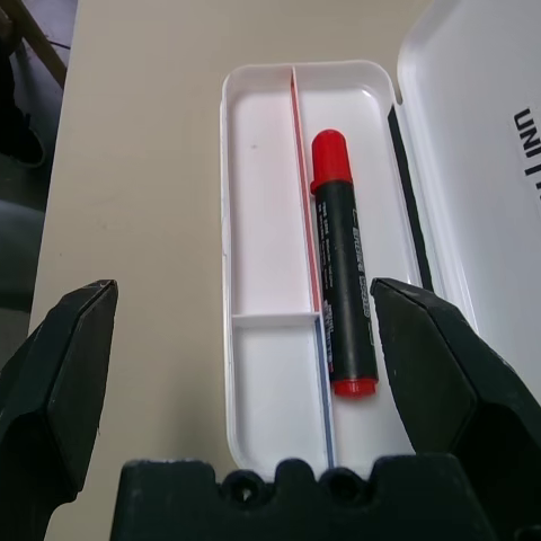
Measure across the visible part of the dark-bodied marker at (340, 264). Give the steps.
True size ≈ 1.7 cm
Edge pixels: (320, 266), (362, 262)
Size in pixels = √((362 − 320)² + (266 − 262)²) = 42 px
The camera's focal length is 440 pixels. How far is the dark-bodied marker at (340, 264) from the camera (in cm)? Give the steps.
Depth = focal length × true size ÷ size in pixels = 440 × 1.7 ÷ 42 = 17.8 cm
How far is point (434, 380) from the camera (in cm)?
8.9
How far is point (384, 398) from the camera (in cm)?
16.9
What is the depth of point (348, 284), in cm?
17.5
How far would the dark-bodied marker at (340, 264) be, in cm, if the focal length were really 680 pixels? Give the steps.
Depth = focal length × true size ÷ size in pixels = 680 × 1.7 ÷ 42 = 27.5 cm
